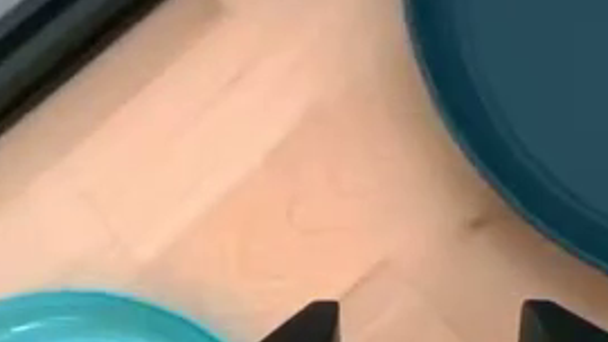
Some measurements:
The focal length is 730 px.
* **range to the point at (192, 320) (millimetres):** 224
* **lens-to-point at (10, 325) distance (millimetres):** 224
* **the point at (368, 48) distance from viewpoint (millimetres):** 237
* **depth at the point at (100, 158) (millimetres):** 242
